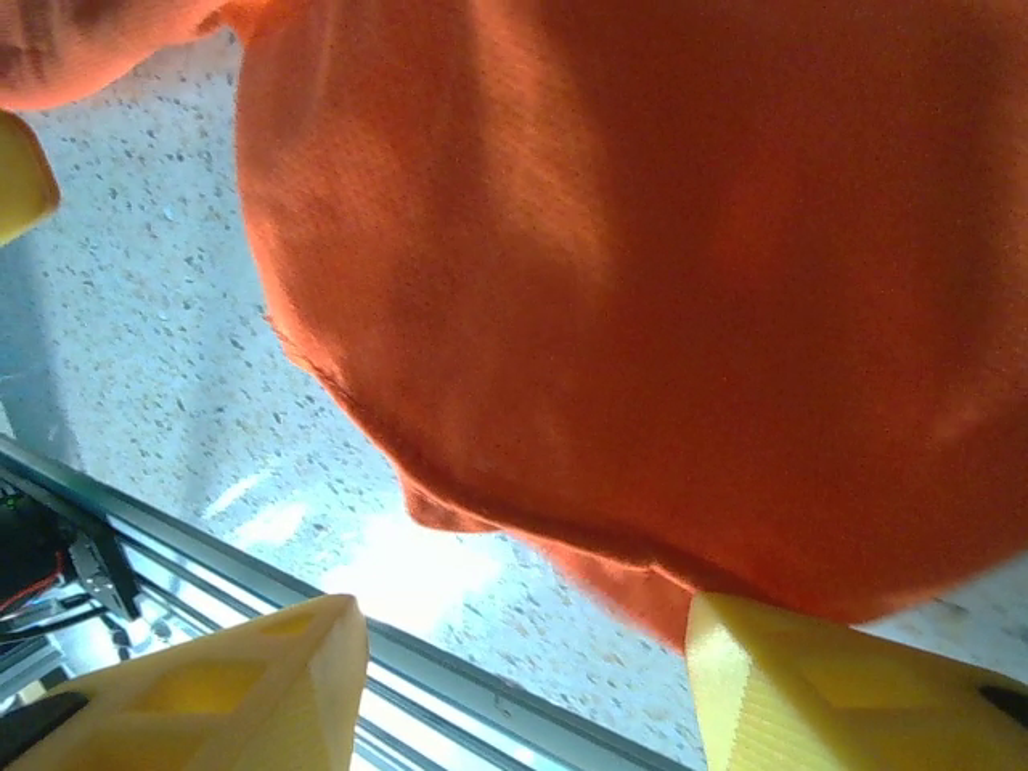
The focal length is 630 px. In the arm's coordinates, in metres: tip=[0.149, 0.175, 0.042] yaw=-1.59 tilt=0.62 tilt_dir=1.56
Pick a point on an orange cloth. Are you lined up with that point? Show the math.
Orange cloth: pixel (659, 280)
Where the gripper would land if it went straight down: (578, 566)
Error right in the picture: about 0.006 m
Error up in the picture: about 0.048 m
Picture right, in the arm's axes = (cos(yaw), sin(yaw)) = (cos(-1.59), sin(-1.59)) = (-0.019, -1.000)
Picture up, in the arm's axes = (-sin(yaw), cos(yaw)) = (1.000, -0.019)
Move = error right * picture right + error up * picture up = 0.006 * (-0.019, -1.000) + 0.048 * (1.000, -0.019) = (0.048, -0.007) m
New position = tip + move = (0.149, 0.175) + (0.048, -0.007) = (0.197, 0.168) m
Length of the move = sqrt(0.048^2 + (-0.007)^2) = 0.049 m
Lined up (within 0.02 m)? 0.049 >= 0.02, so no
